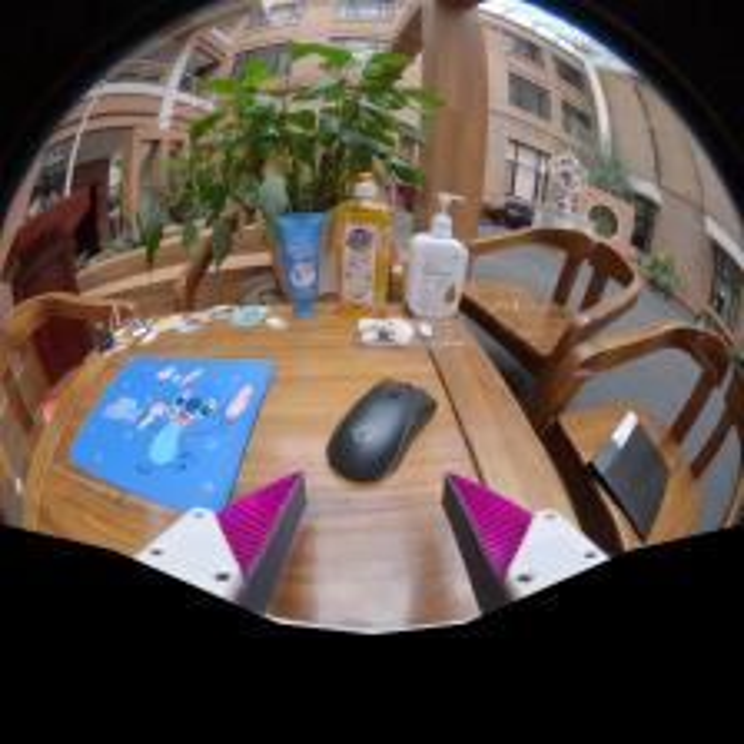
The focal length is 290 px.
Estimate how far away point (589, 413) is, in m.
0.526
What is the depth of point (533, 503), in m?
0.204
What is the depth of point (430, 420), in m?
0.283
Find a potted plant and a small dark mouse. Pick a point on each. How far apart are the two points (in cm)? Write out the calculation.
Potted plant: pixel (264, 157), depth ~ 58.6 cm
Small dark mouse: pixel (373, 436), depth ~ 22.9 cm
Offset in the image plane ~ 70.0 cm
Depth offset = 58.6 - 22.9 = 35.7 cm
Distance = sqrt(offset in the image plane**2 + depth offset**2) = sqrt(70.0**2 + 35.7**2) = 78.6 cm
